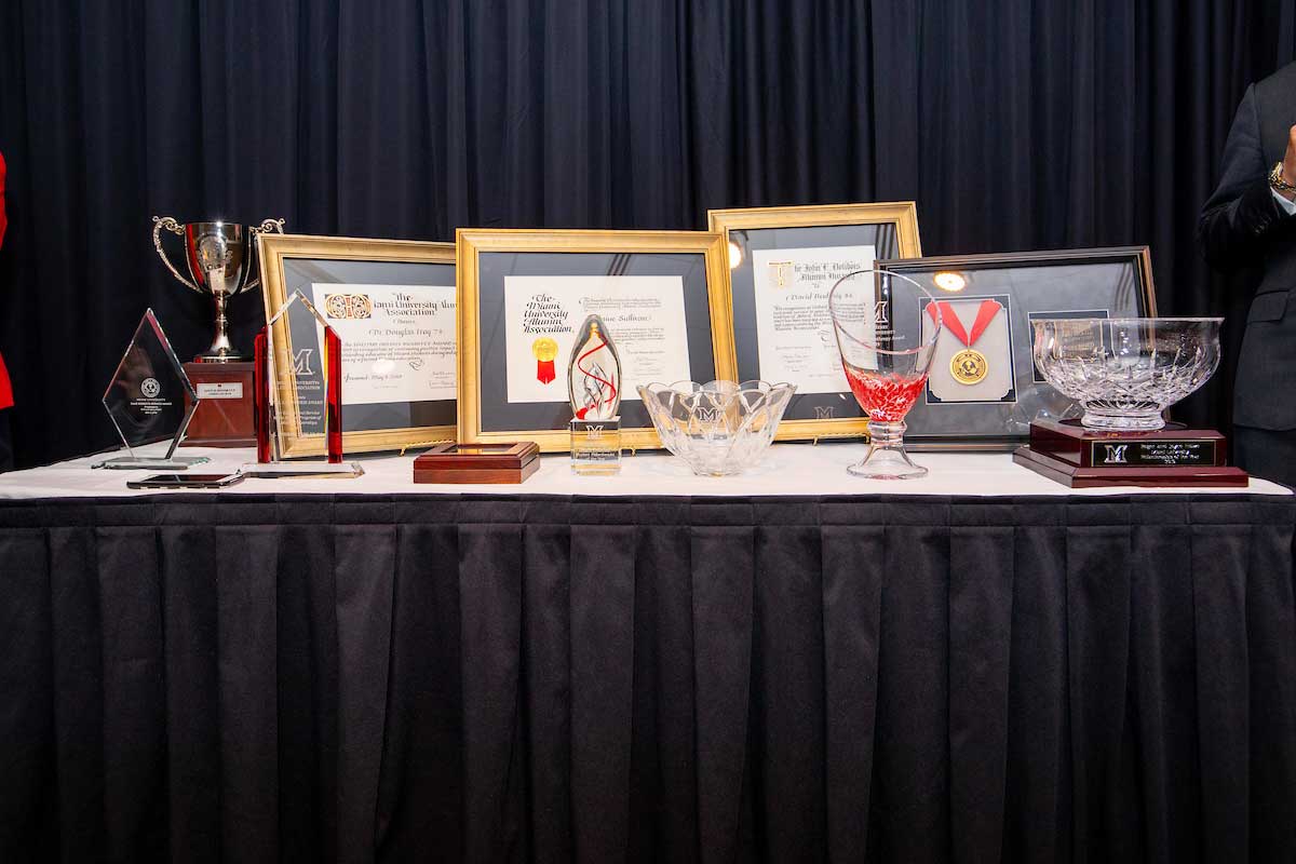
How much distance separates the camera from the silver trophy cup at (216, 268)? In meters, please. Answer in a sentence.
The camera sees the silver trophy cup at (216, 268) at a depth of 1.661 meters.
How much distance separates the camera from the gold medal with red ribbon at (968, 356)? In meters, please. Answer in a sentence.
The camera sees the gold medal with red ribbon at (968, 356) at a depth of 1.385 meters.
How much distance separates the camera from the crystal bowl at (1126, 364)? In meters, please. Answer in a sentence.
The camera sees the crystal bowl at (1126, 364) at a depth of 1.119 meters.
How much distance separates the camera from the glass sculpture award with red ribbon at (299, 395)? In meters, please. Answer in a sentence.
The camera sees the glass sculpture award with red ribbon at (299, 395) at a depth of 1.277 meters.
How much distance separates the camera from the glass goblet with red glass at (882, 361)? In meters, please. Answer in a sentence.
The camera sees the glass goblet with red glass at (882, 361) at a depth of 1.189 meters.
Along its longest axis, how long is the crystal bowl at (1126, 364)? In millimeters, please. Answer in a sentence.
Based on the photo, the length of the crystal bowl at (1126, 364) is estimated at 226 millimeters.
